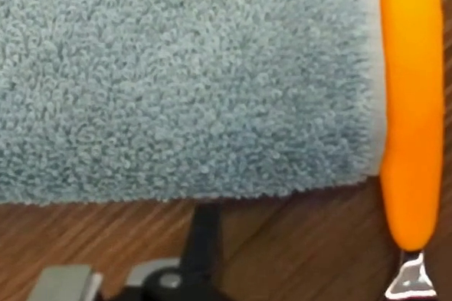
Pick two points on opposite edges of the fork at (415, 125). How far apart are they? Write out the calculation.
True size ≈ 1.8 cm
Opposite edges: (387, 125), (443, 126)
Size in pixels = √((443 - 387)² + (126 - 125)²) = 56 px
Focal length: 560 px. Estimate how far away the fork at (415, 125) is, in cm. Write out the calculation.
Depth = focal length · true size / size in pixels = 560 · 1.8 / 56 = 18.0 cm
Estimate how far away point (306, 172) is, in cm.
16.7
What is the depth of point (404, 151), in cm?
17.1
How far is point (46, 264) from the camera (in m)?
0.182
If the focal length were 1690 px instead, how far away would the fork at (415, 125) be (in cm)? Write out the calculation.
Depth = focal length · true size / size in pixels = 1690 · 1.8 / 56 = 54.3 cm
